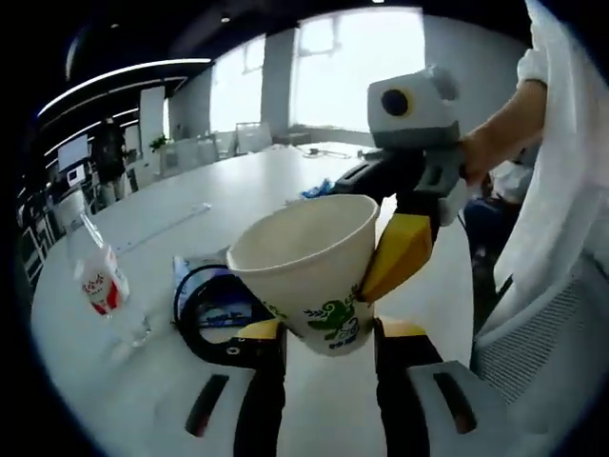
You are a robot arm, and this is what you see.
Question: How far from the surface at (x=324, y=89) is the surface at (x=316, y=108)? A rough figure will do.
Answer: 29 centimetres

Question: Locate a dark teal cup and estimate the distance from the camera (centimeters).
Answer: No dark teal cup in view

Question: whats closer to the camera the surface at (x=324, y=219) or the surface at (x=223, y=243)
Answer: The surface at (x=324, y=219)

Question: From the camera's point of view, is the matt paper cup more than 4 centimetres away? Reply YES or NO.
Answer: YES

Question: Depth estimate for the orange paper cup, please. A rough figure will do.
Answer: Not visible

